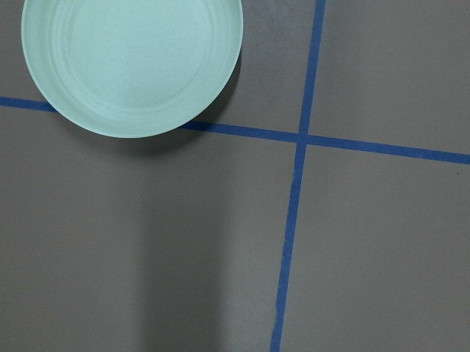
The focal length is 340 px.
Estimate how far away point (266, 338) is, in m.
0.362
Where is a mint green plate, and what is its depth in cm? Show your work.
Location: (129, 69)
Edges: (29, 68), (233, 68)
Span in the image = 233 - 29 = 204 px
Real span ~ 21.0 cm
Distance = focal length * real span / span in the image = 340 * 21.0 / 204 = 35.0 cm
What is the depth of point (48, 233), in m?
0.376
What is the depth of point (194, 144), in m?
0.367
